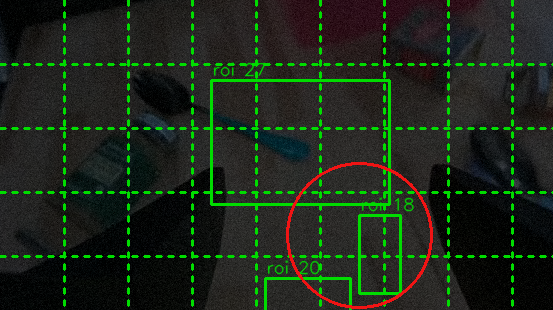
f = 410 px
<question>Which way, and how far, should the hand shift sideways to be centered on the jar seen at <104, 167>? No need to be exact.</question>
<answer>16 centimeters to the left</answer>
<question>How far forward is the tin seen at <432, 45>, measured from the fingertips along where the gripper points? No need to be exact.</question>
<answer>30 centimeters</answer>
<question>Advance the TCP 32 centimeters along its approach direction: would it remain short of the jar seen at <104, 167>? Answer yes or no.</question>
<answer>No</answer>
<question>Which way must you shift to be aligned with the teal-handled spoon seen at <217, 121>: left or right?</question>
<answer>Left</answer>
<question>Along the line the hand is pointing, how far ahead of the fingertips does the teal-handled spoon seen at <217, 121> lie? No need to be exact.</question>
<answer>28 centimeters</answer>
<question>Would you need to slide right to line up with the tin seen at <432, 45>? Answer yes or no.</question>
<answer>Yes</answer>
